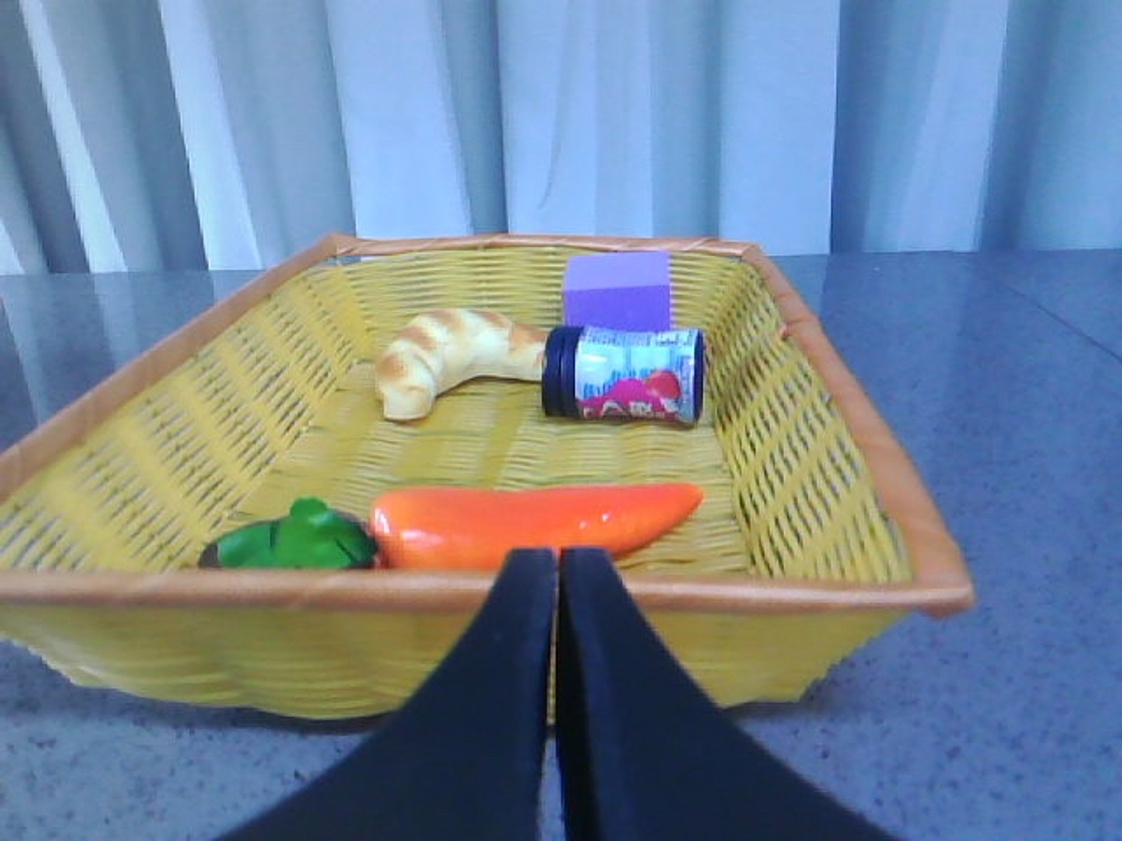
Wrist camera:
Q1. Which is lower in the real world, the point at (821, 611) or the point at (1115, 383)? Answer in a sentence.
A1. The point at (1115, 383) is lower.

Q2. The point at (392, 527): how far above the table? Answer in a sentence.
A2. Its height is 53 mm.

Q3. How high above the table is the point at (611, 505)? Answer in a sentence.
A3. It's 31 mm up.

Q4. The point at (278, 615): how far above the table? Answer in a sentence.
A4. It's 71 mm up.

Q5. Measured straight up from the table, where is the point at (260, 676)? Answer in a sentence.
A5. Its height is 38 mm.

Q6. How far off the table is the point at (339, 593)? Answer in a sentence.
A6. Its height is 78 mm.

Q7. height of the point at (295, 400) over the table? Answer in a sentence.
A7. Its height is 21 mm.

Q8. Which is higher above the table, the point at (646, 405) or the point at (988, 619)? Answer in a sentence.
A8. It's the point at (646, 405).

